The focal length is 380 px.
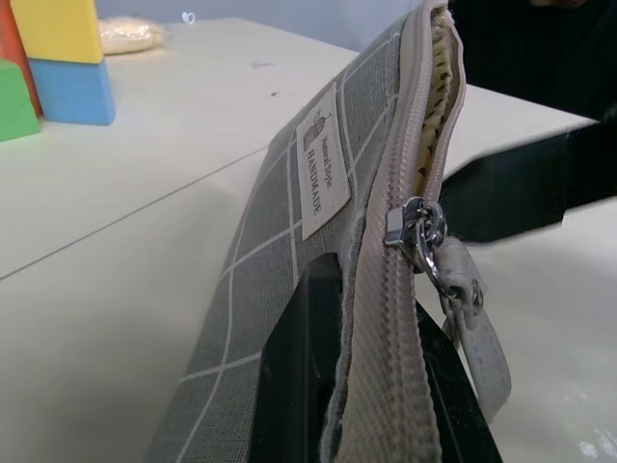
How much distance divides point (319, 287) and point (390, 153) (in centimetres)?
3.4

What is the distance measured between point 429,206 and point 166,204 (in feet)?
0.676

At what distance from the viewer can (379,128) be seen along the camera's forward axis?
0.110m

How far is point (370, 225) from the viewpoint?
7.5 centimetres

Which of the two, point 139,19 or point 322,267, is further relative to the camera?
point 139,19

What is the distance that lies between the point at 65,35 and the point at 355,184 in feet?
0.973

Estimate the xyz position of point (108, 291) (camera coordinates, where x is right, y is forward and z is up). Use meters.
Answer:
(-0.096, 0.182, -0.028)

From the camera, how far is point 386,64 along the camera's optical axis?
0.125 metres

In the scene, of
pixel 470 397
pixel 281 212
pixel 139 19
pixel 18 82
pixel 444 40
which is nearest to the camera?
pixel 470 397

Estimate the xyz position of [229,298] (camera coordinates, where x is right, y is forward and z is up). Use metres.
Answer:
(-0.031, 0.153, -0.026)

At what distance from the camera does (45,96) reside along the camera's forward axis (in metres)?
0.302

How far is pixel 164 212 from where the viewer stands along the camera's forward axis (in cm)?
23.8

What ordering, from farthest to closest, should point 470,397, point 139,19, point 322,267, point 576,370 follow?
point 139,19, point 576,370, point 322,267, point 470,397

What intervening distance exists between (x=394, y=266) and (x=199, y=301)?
134mm

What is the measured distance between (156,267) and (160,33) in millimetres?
434

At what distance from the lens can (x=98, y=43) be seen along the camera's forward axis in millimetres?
297

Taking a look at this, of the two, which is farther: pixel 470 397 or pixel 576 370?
pixel 576 370

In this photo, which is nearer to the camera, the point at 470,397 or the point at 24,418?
the point at 470,397

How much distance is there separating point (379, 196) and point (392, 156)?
0.011 metres

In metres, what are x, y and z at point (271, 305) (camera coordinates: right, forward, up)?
(-0.011, 0.119, -0.022)

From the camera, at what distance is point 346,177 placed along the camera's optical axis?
11.5 cm

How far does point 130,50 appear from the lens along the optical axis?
482mm

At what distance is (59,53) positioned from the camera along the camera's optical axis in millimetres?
286
